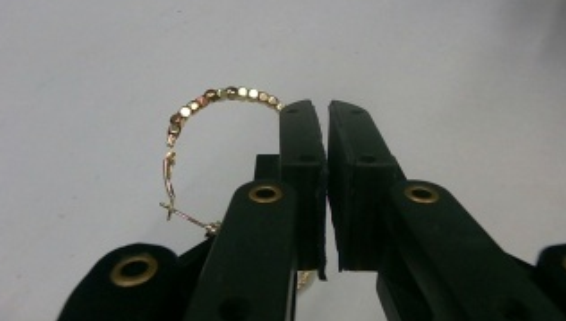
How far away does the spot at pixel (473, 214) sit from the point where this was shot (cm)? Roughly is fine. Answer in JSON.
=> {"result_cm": 19}
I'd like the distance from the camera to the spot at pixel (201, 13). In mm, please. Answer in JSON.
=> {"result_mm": 274}
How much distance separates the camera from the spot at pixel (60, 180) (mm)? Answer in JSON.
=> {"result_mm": 204}
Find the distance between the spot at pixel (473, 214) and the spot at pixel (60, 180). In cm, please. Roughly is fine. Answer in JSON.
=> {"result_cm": 21}
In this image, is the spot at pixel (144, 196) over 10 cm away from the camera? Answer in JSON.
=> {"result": true}
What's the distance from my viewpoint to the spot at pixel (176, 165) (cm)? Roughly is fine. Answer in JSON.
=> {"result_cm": 21}
